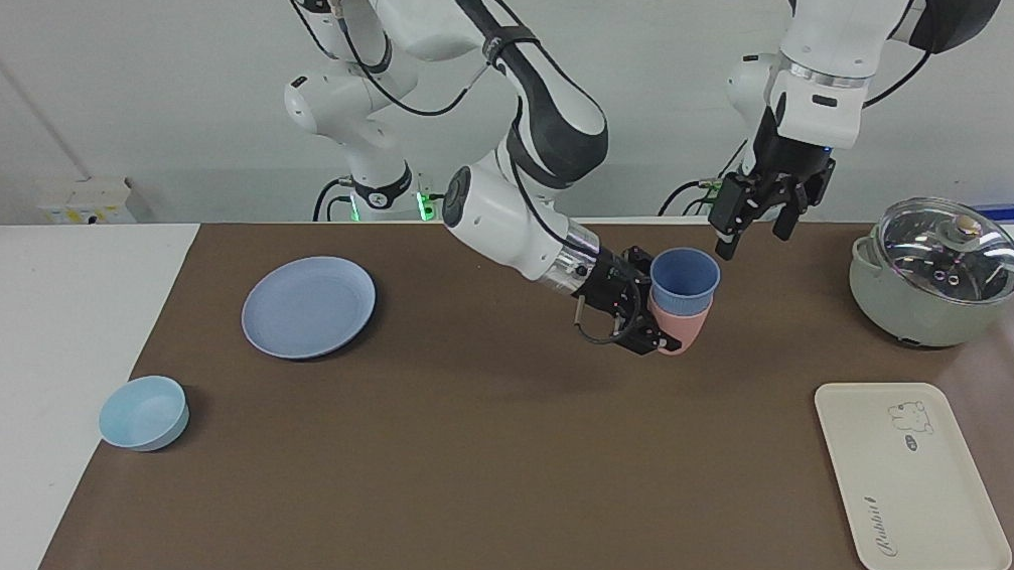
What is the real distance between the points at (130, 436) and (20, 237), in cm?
57.6
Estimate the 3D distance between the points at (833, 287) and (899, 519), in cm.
44.0
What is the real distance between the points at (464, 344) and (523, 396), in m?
0.147
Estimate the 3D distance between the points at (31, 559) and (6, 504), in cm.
10.9
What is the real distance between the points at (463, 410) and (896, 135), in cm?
160.8
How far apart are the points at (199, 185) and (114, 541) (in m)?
1.384
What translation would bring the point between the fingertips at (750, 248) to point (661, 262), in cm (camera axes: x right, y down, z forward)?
-9.3, 0.7, 7.2
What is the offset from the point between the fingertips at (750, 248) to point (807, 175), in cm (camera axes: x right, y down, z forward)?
2.5, -5.4, -10.9
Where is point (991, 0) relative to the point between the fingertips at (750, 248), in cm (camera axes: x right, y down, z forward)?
15.7, -18.6, -17.9
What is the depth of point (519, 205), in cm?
67.9
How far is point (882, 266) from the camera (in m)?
1.026
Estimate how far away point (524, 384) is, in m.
1.023
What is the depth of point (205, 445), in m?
0.950
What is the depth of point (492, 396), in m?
1.012
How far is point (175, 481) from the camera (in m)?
0.914
